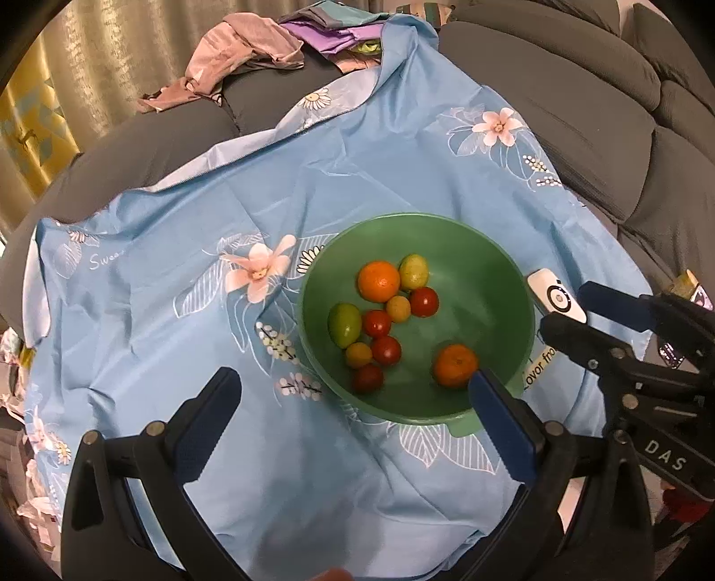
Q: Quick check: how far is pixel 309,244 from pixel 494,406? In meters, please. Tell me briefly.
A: Pixel 494,406 lies at a distance from pixel 309,244 of about 0.310m.
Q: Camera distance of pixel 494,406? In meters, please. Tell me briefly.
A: In this image, the depth of pixel 494,406 is roughly 0.082m.
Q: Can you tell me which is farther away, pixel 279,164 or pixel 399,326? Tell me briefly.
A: For pixel 279,164 versus pixel 399,326, the deeper object is pixel 279,164.
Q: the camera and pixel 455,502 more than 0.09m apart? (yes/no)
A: Yes
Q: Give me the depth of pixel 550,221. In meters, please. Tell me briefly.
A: Pixel 550,221 has a depth from the camera of 0.340m.
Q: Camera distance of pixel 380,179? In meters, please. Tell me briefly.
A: Relative to the camera, pixel 380,179 sits at a depth of 0.430m.
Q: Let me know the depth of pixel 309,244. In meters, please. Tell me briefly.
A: From the viewpoint of this photo, pixel 309,244 is 0.352m away.
